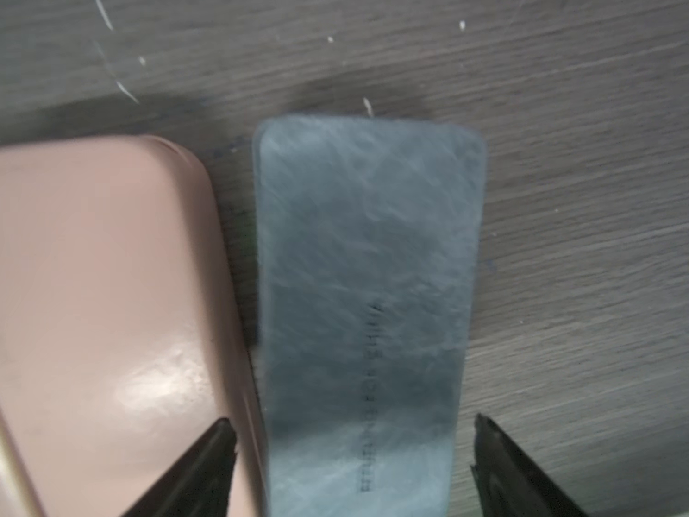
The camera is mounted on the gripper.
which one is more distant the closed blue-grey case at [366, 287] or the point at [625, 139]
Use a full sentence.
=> Of the closed blue-grey case at [366, 287] and the point at [625, 139], the more distant from the viewpoint is the point at [625, 139].
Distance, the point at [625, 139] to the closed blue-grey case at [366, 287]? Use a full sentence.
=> Between the point at [625, 139] and the closed blue-grey case at [366, 287], the distance is 4.6 inches.
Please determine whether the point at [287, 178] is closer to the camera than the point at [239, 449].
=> Yes.
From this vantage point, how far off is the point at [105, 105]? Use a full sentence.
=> In camera coordinates, the point at [105, 105] has a depth of 4.3 inches.
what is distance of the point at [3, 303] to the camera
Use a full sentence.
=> From the viewpoint of this photo, the point at [3, 303] is 3.7 inches away.
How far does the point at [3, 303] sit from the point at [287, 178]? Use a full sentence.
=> The straight-line distance between the point at [287, 178] and the point at [3, 303] is 3.5 inches.
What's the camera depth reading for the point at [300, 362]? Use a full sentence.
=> The distance between the lens and the point at [300, 362] is 3.6 inches.
